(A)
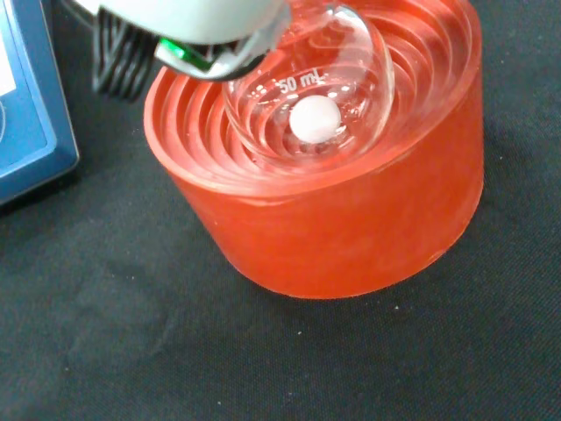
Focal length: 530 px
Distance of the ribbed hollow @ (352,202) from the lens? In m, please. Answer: 0.123 meters
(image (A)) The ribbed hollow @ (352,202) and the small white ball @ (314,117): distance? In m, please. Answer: 0.030 meters
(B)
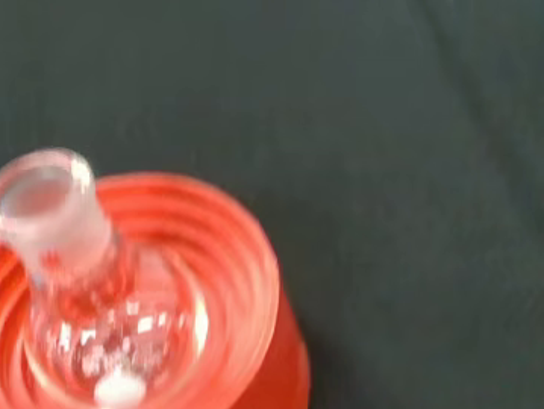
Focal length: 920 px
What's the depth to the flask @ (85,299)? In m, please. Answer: 0.230 meters
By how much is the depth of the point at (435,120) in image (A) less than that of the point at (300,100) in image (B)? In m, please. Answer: 0.233 meters
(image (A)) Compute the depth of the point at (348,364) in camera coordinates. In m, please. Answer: 0.143 meters
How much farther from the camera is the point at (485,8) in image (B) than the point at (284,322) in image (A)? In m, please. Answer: 0.210 meters
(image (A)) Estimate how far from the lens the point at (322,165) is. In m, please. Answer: 0.142 meters
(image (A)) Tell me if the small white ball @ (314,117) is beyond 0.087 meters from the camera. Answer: yes
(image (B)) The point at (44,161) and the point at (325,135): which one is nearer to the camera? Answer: the point at (44,161)
